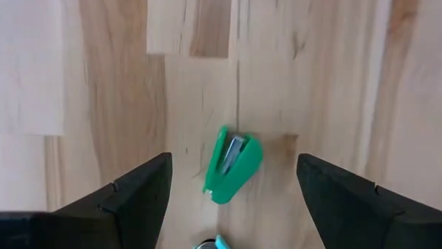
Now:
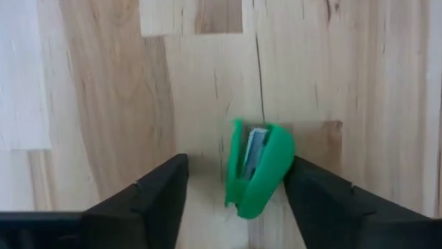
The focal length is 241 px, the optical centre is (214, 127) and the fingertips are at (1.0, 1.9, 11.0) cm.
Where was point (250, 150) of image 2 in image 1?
[229, 153]
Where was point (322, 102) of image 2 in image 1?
[285, 119]
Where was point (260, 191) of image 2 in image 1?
[231, 184]
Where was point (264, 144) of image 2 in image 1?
[241, 150]
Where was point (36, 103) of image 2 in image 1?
[54, 98]
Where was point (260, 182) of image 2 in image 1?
[233, 177]
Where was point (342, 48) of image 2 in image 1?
[303, 79]
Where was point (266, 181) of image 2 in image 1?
[237, 177]
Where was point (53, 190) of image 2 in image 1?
[62, 170]
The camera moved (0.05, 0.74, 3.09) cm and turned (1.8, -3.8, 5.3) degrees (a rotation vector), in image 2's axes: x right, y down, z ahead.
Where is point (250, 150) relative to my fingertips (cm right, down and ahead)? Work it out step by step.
Same point in image 1: (229, 153)
Lens distortion: small
Corrected for the turn = (229, 153) rotated by (-1.8, 3.8, -5.3) degrees = (248, 159)
Shift in y = 159 - 150 = 9 px, too small to triangulate
Estimated depth: about 10.4 cm
Right of the camera = (x - centre x) * depth / focal length = (250 - 214) * 10.4 / 241 = 1.6 cm
Down from the camera = (y - centre y) * depth / focal length = (150 - 127) * 10.4 / 241 = 1.0 cm
From the fingertips = (right, down, depth) - fingertips = (1.6, 1.0, 10.4) - (1.0, 1.9, 11.0) = (0.6, -0.9, -0.6) cm
Would closing now pinch that exact spot? maybe
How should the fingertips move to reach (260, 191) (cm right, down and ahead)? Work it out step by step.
Same point in image 1: (231, 184)
Lens distortion: small
Corrected for the turn = (231, 184) rotated by (-1.8, 3.8, -5.3) degrees = (253, 190)
Shift in x = 253 - 260 = -7 px, too small to triangulate
Estimated depth: about 10.1 cm
Right of the camera = (x - centre x) * depth / focal length = (260 - 214) * 10.1 / 241 = 1.9 cm
Down from the camera = (y - centre y) * depth / focal length = (191 - 127) * 10.1 / 241 = 2.7 cm
From the fingertips = (right, down, depth) - fingertips = (1.9, 2.7, 10.1) - (1.0, 1.9, 11.0) = (0.9, 0.8, -0.9) cm
Would closing now pinch that exact spot? yes
